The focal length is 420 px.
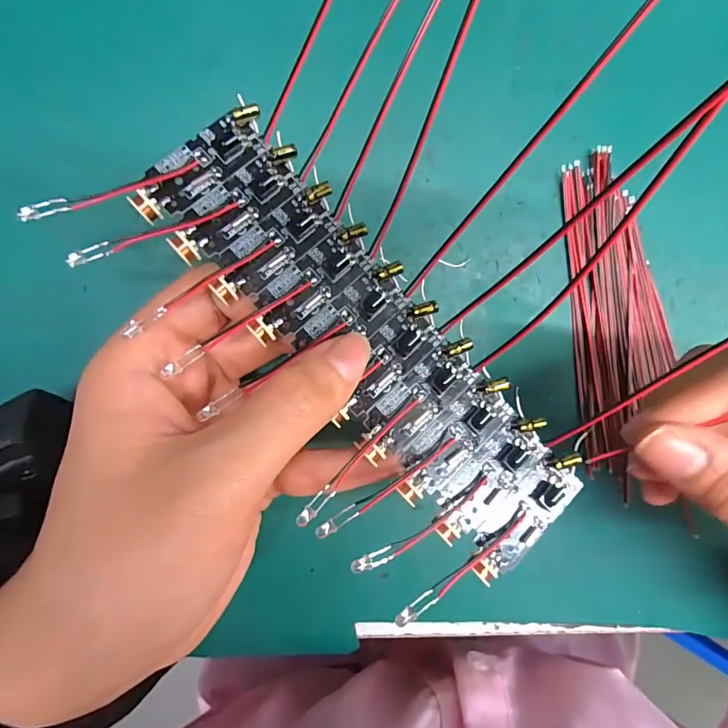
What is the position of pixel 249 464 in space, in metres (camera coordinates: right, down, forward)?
(-0.026, 0.023, 0.097)

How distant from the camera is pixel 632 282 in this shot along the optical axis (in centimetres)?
18.8

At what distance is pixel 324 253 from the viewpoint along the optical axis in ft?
0.42

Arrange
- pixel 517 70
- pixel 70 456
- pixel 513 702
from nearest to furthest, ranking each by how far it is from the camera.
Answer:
pixel 70 456 < pixel 517 70 < pixel 513 702

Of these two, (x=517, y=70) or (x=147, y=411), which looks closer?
(x=147, y=411)

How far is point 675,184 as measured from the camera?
198mm

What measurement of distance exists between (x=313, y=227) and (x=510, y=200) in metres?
0.10

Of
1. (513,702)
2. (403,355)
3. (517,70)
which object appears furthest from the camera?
(513,702)

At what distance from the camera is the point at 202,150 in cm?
12.5

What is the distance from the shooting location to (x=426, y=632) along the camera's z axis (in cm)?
19.8

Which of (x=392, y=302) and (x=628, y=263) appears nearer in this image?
(x=392, y=302)

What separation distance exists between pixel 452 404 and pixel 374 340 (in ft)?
0.10

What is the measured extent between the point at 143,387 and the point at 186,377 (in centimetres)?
1.5

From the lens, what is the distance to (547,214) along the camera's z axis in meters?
0.18

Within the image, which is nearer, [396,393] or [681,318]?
[396,393]

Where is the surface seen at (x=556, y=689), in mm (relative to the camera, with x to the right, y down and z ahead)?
(90, 153, 198)

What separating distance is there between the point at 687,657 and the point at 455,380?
453 millimetres

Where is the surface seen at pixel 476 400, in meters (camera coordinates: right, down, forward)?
(0.035, 0.011, 0.130)

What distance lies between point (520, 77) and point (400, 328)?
12.6 centimetres

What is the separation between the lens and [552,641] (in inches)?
12.24

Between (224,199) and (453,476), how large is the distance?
0.349 feet

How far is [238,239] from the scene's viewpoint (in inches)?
4.87

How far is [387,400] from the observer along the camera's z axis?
126 mm
